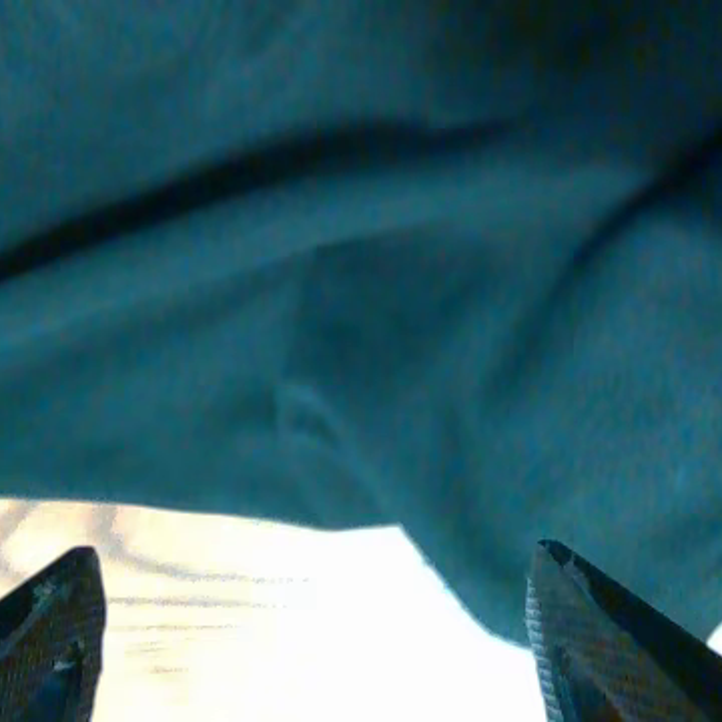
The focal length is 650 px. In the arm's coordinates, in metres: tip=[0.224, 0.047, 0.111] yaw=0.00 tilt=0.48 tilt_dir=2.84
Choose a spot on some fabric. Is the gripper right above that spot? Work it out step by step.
Fabric: at (474, 271)
Spot straight below the gripper: (492, 367)
Offset right in the image ≈ -0.008 m
Offset up in the image ≈ 0.029 m
Image right, in the arm's axes = (cos(yaw), sin(yaw)) = (cos(0.00), sin(0.00)) = (1.000, 0.000)
Image up, in the arm's axes = (-sin(yaw), cos(yaw)) = (0.000, 1.000)
Move = offset right * image right + offset up * image up = -0.008 * (1.000, 0.000) + 0.029 * (0.000, 1.000) = (-0.008, 0.029) m
Goal = tip + move = (0.224, 0.047) + (-0.008, 0.029) = (0.216, 0.076) m
Distance to move = sqrt((-0.008)^2 + 0.029^2) = 0.030 m
Lined up (within 0.02 m)? 0.030 >= 0.02, so no
